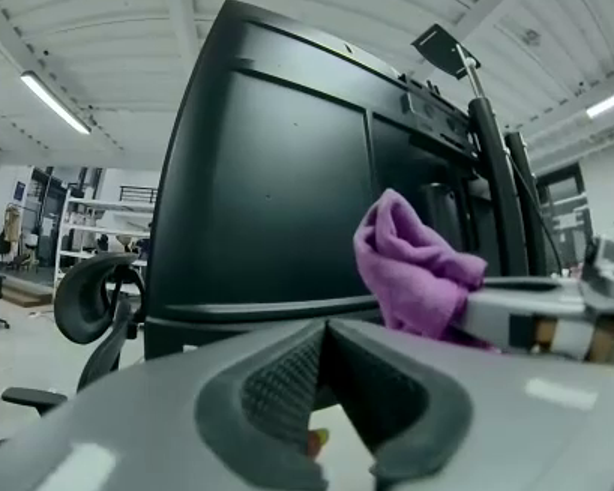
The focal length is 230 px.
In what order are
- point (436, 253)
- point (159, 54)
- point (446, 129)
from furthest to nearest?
point (159, 54) → point (446, 129) → point (436, 253)

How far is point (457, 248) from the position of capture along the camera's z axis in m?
0.368

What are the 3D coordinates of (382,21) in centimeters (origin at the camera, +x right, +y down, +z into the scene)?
(55.2, -164.5, 114.6)

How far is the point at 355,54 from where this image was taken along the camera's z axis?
383 millimetres

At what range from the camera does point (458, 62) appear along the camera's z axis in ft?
1.698

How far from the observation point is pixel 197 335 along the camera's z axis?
217 mm

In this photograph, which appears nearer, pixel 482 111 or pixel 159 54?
pixel 482 111

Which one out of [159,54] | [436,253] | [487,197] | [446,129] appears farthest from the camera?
[159,54]

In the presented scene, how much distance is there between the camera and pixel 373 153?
0.343 meters

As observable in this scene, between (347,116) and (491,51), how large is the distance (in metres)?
2.259

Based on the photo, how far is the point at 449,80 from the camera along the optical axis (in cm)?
161.7

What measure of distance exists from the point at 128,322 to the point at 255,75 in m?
0.529

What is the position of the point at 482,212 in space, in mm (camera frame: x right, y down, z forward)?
(382, -61, 414)

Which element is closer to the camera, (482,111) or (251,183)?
(251,183)

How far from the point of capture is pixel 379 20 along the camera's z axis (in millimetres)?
1138

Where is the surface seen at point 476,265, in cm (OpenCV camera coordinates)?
(11.0, 1.6, 12.8)

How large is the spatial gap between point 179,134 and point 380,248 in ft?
0.853

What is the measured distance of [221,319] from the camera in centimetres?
22.7

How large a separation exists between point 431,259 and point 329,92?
32.4 centimetres

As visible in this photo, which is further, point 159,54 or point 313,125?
point 159,54

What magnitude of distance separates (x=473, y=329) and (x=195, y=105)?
1.181ft

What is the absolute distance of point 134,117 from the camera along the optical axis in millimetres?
2291

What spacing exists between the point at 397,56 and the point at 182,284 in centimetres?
226.2
